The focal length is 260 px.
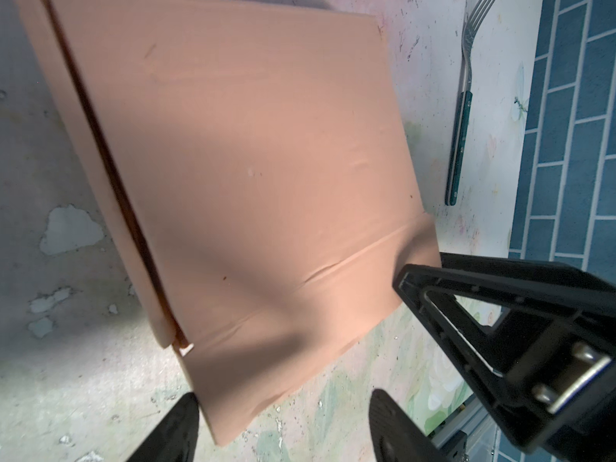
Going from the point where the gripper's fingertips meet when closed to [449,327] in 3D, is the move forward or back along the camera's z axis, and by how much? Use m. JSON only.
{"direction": "forward", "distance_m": 0.041}

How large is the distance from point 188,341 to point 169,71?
0.084m

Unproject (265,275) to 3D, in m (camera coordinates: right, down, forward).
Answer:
(-0.017, 0.016, 0.098)

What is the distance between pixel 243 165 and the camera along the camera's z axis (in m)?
0.097

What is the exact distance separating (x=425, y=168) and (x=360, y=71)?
180 mm

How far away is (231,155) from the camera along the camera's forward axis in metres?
0.094

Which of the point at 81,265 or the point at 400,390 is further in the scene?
the point at 400,390

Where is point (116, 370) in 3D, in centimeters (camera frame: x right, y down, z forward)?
(-9.1, 6.1, 11.0)

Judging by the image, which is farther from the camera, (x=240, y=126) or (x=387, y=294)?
(x=387, y=294)

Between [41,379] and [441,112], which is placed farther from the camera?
[441,112]

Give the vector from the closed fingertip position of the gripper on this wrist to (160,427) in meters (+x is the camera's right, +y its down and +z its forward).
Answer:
(-0.035, -0.003, -0.019)

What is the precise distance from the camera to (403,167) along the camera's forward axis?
6.07 inches

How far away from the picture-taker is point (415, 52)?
0.264m

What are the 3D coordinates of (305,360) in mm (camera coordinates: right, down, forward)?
(-2, 53, 108)

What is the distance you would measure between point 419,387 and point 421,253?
24.6 cm

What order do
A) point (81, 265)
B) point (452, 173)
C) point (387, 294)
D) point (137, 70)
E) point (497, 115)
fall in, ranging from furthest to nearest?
point (497, 115) → point (452, 173) → point (387, 294) → point (81, 265) → point (137, 70)

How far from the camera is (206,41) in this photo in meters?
0.094

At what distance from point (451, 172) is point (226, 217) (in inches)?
12.14

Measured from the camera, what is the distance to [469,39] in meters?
0.329

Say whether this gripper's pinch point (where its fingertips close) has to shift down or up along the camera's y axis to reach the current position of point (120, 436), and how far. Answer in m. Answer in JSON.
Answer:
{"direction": "down", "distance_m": 0.035}

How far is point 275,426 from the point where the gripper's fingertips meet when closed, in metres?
0.113

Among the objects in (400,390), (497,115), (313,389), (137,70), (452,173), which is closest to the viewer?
(137,70)

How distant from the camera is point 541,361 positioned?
0.112 metres

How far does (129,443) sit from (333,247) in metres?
0.136

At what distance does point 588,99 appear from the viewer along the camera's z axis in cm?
52.7

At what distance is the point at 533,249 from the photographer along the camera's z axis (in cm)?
56.0

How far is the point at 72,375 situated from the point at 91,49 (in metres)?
0.117
